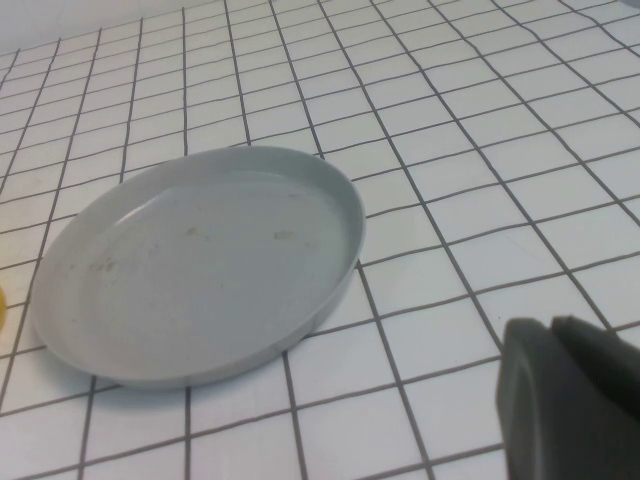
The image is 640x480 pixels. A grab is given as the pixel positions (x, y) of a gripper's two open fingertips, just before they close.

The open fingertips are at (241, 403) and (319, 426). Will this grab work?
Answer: No

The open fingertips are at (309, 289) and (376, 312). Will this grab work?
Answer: Yes

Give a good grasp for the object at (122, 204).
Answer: [[77, 419], [137, 337]]

